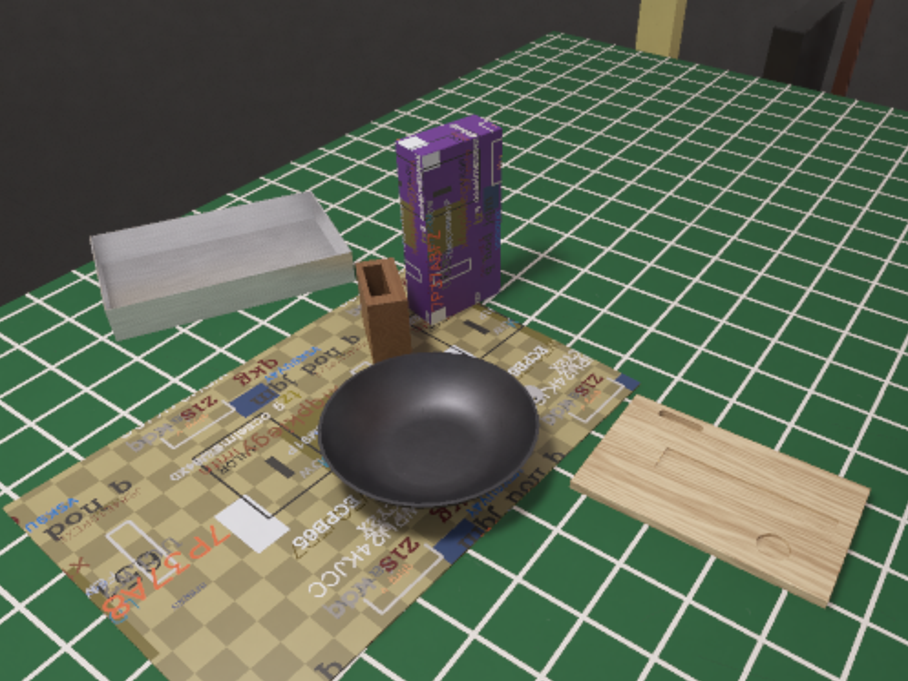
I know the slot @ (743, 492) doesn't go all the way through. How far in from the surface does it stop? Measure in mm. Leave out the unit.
3
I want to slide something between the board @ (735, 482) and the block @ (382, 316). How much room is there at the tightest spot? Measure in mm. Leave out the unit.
214
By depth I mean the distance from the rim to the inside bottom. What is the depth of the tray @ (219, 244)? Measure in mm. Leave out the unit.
38
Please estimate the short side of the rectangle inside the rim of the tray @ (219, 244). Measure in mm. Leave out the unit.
155
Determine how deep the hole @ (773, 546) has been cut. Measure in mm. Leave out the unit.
4
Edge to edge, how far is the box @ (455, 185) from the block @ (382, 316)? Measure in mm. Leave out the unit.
16
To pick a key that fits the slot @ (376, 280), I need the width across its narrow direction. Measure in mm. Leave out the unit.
19
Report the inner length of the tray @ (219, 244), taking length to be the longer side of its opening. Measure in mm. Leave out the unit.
255
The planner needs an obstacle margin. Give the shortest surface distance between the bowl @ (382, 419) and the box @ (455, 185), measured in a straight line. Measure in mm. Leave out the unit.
94
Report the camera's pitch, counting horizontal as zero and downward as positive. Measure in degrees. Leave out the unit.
38
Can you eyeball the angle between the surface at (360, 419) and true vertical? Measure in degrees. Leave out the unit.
52
